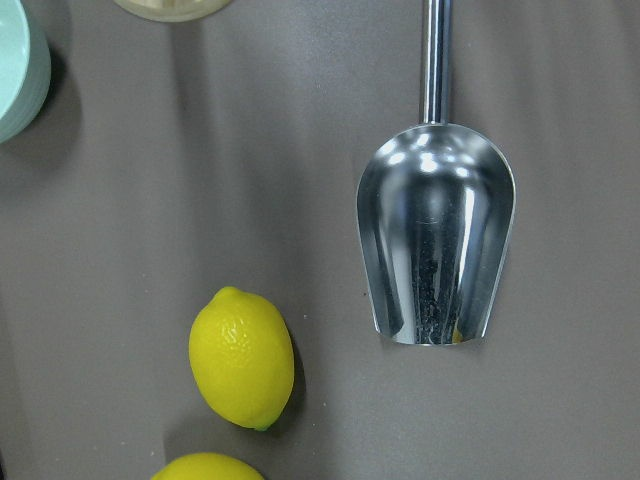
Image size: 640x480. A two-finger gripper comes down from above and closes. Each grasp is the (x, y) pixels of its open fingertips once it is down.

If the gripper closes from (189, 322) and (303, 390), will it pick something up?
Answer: Yes

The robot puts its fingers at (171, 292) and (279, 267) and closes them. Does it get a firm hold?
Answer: No

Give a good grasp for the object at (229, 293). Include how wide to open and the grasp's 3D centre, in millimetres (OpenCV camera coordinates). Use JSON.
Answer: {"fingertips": [[186, 333], [304, 385]], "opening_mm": 85, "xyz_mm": [-50, 80, 305]}

